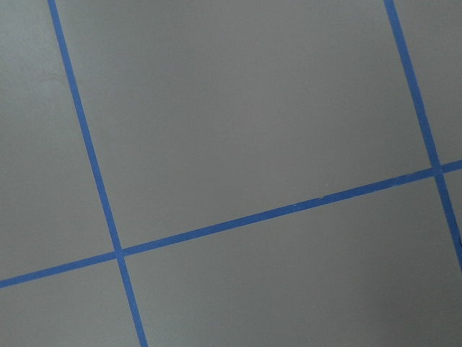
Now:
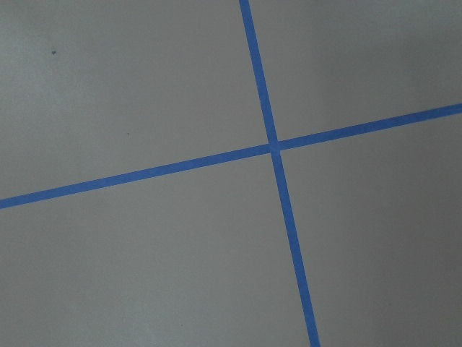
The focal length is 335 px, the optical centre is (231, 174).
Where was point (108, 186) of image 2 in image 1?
[2, 286]
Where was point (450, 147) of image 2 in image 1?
[261, 246]
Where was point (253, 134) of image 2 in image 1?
[105, 242]
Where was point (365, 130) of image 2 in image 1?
[191, 235]
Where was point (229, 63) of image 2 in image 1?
[82, 185]
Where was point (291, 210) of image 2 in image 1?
[139, 302]
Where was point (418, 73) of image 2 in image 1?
[230, 186]
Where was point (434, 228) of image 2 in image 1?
[252, 314]
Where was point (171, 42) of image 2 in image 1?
[37, 171]
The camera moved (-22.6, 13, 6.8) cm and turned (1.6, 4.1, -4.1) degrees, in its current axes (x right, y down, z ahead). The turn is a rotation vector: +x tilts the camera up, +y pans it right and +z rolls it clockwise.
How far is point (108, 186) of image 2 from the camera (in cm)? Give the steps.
Same point in image 1: (2, 286)
Lens distortion: small
Without the rotation = (2, 286) rotated by (-1.6, -4.1, 4.1) degrees = (-46, 284)
Parallax in x = -46 - 108 = -154 px
Pixels from centre = -46 - 231 = -277 px
Depth = (focal length * move right - pixels from centre * move ahead) / parallax = (335 * (-22.6) - (-277) * 6.8) / (-154) = (-7571 - (-1883.6)) / (-154) = -5687.4 / (-154) = 36.9 cm
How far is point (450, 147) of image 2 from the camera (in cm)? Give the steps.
Same point in image 1: (261, 246)
Lens distortion: small
Without the rotation = (261, 246) rotated by (-1.6, -4.1, 4.1) degrees = (232, 257)
Parallax in x = 232 - 450 = -218 px
Pixels from centre = 232 - 231 = 1 px
Depth = (focal length * move right - pixels from centre * move ahead) / parallax = (335 * (-22.6) - 1 * 6.8) / (-218) = (-7571 - 6.8) / (-218) = -7577.8 / (-218) = 34.8 cm
